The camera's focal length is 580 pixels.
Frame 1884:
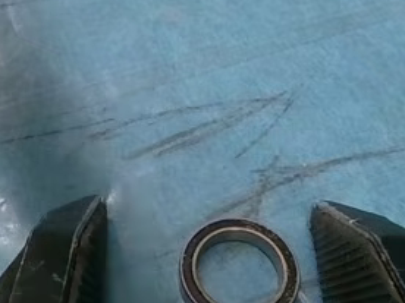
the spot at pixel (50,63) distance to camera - 127 mm.
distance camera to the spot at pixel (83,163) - 111 mm.
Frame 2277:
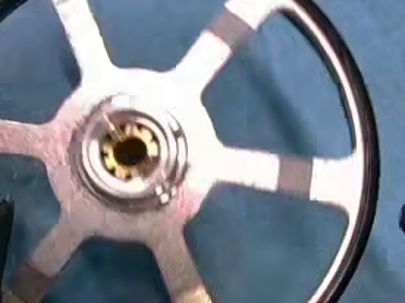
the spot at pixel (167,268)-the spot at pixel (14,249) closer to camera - The spot at pixel (167,268).
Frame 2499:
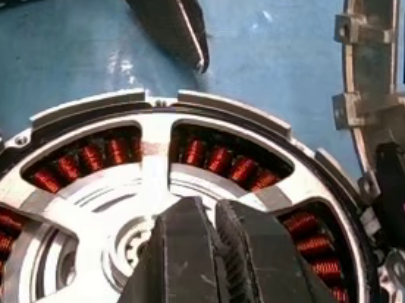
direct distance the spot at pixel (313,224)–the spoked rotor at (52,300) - 57 mm.
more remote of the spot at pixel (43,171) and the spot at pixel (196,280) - The spot at pixel (43,171).
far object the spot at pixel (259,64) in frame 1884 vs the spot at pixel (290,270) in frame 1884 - The spot at pixel (259,64) in frame 1884.
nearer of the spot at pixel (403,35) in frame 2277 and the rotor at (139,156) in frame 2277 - The rotor at (139,156) in frame 2277.
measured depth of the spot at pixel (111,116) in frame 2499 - 140 mm.
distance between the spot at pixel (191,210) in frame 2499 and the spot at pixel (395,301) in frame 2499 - 51 mm.
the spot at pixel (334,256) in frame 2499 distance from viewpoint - 125 mm.
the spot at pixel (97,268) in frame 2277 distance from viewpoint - 116 mm.
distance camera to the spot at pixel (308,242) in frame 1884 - 107 mm.
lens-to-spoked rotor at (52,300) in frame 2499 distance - 113 mm.
